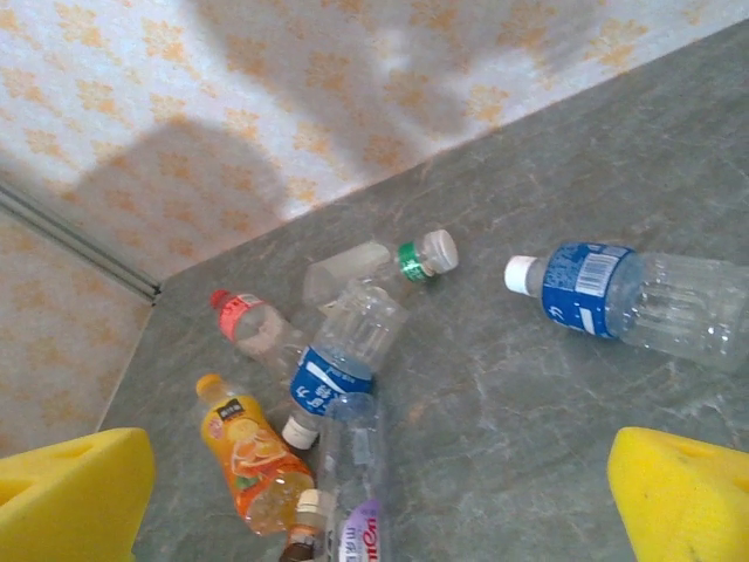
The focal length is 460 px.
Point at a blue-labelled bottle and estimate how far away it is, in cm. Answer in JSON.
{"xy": [620, 293], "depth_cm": 29.3}
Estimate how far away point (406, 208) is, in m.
0.565
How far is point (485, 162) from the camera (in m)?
0.535
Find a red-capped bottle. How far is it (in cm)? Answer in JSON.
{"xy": [251, 321], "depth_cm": 51.8}
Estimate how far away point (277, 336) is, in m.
0.517
